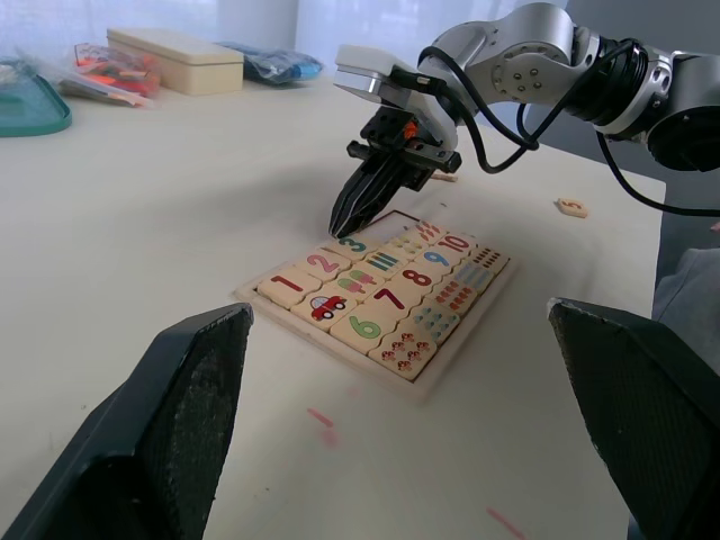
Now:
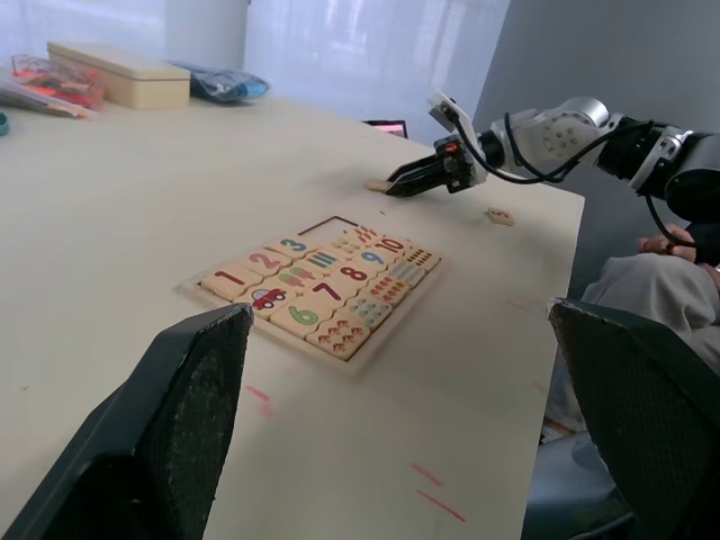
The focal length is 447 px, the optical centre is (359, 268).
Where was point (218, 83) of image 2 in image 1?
[272, 65]
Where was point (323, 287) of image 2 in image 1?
[385, 294]
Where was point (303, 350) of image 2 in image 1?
[366, 368]
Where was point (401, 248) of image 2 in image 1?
[466, 246]
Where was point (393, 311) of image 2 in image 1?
[460, 321]
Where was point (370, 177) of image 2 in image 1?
hidden
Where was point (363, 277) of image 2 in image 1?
[428, 281]
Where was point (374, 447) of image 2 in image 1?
[446, 487]
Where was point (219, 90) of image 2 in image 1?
[273, 72]
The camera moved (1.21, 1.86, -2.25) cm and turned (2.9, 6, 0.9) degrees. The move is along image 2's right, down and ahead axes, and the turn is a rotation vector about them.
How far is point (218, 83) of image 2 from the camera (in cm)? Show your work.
In image 1: (272, 65)
Lens distortion: small
Without the rotation = (272, 65) rotated by (-2.9, -6, -0.9) degrees = (222, 89)
Shift in y = 89 − 83 = 6 px, too small to triangulate
Depth by eye ≈ 72.9 cm
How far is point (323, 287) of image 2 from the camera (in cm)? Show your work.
In image 1: (385, 294)
Lens distortion: small
Without the rotation = (385, 294) rotated by (-2.9, -6, -0.9) degrees = (339, 317)
Shift in y = 317 − 287 = 30 px
Pixels from centre = 317 − 268 = 49 px
Depth = (focal length × move down − pixels from centre × move ahead) / shift = (447 × 1.86 − 49 × (-2.25)) / 30 = (831.42 − (-110.25)) / 30 = 941.67 / 30 = 31.4 cm
